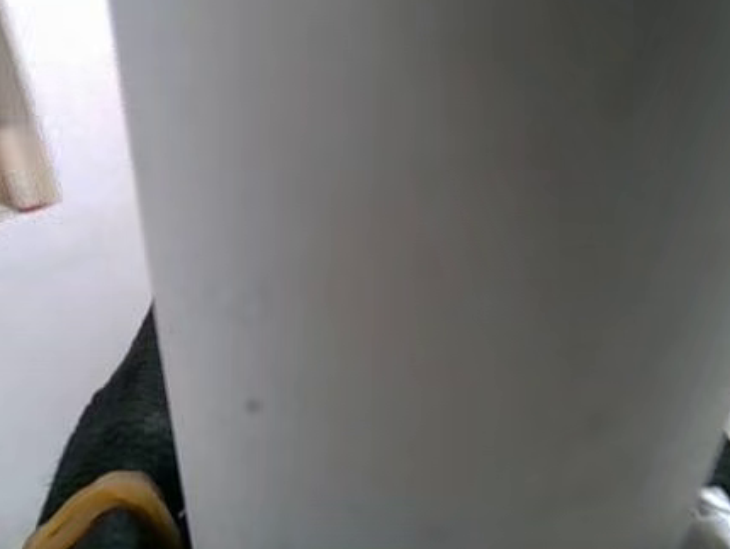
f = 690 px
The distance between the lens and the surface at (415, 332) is 2.1 inches.
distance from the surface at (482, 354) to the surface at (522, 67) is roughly 0.9 inches
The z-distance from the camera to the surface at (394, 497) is 2.4 inches.
